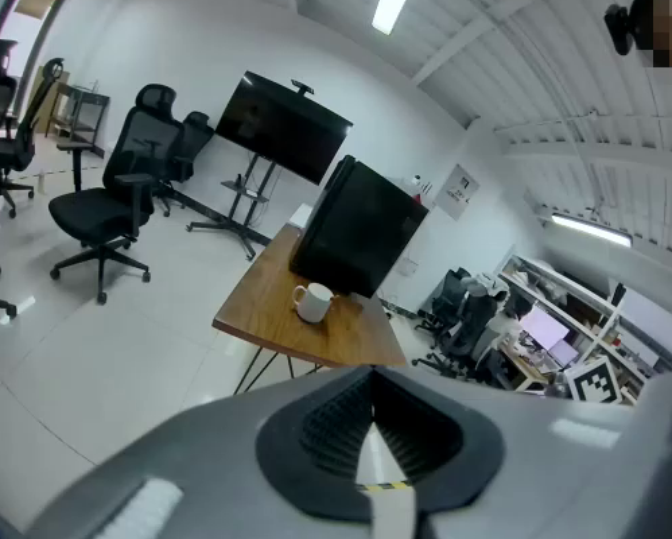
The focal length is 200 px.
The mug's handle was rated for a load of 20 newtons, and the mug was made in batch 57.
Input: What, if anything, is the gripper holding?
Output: The gripper doesn't appear to be holding anything.
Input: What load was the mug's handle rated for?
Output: 20 newtons
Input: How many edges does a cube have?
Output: A cube has twelve edges.
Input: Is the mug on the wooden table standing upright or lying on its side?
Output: It is standing upright.
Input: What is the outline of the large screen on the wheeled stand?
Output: Rectangular
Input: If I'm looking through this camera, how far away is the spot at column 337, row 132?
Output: 1.74 m.
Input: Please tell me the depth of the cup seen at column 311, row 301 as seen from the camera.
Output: 0.56 m.
